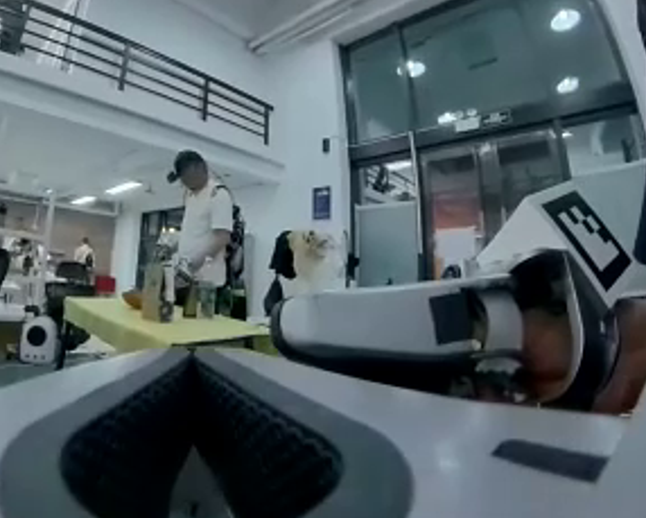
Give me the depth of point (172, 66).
Roughly 144.5 inches from the viewpoint.

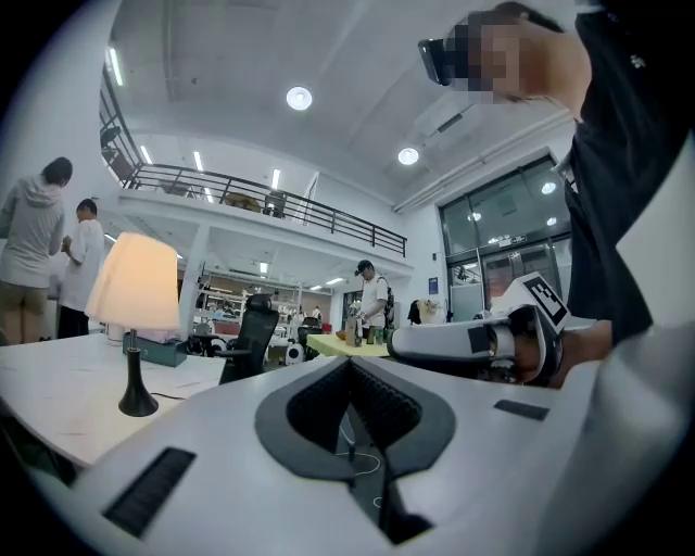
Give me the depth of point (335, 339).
Roughly 71.3 inches from the viewpoint.

